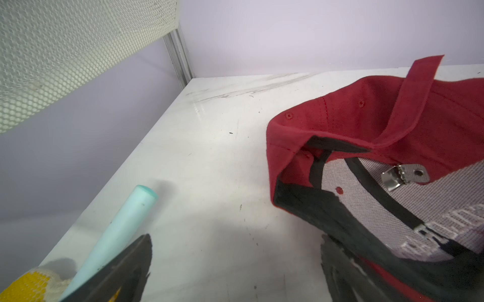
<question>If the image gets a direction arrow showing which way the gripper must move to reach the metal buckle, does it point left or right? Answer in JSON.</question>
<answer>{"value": "right"}</answer>
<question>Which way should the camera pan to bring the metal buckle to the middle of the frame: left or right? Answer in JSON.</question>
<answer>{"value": "right"}</answer>
